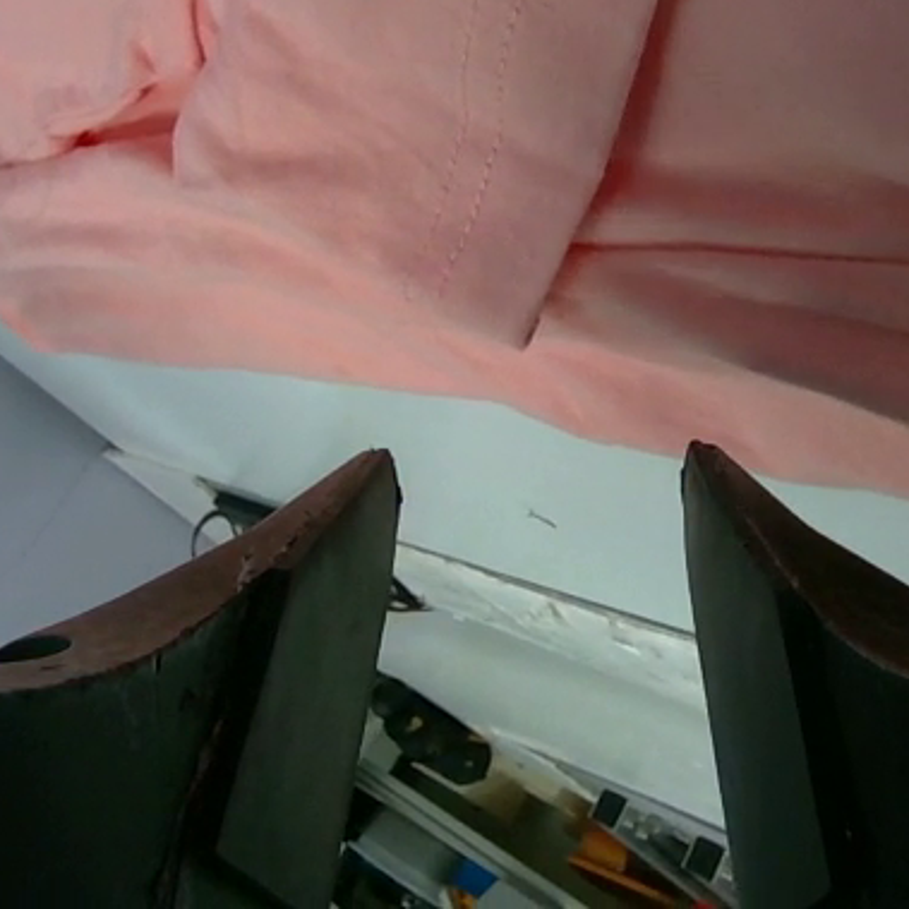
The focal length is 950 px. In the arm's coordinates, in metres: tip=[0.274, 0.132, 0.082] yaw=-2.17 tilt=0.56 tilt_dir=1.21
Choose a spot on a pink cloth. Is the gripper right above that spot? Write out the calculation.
Pink cloth: at (847, 123)
Spot straight below the gripper: (634, 323)
Offset right in the image ≈ 0.022 m
Offset up in the image ≈ 0.048 m
Image right, in the arm's axes = (cos(yaw), sin(yaw)) = (cos(-2.17), sin(-2.17)) = (-0.564, -0.826)
Image up, in the arm's axes = (-sin(yaw), cos(yaw)) = (0.826, -0.564)
Move = offset right × image right + offset up × image up = 0.022 × (-0.564, -0.826) + 0.048 × (0.826, -0.564) = (0.027, -0.045) m
Goal = tip + move = (0.274, 0.132) + (0.027, -0.045) = (0.301, 0.087) m
Length of the move = √(0.027² + (-0.045)²) = 0.052 m
Lined up (within 0.02 m)? 0.052 ≥ 0.02, so no
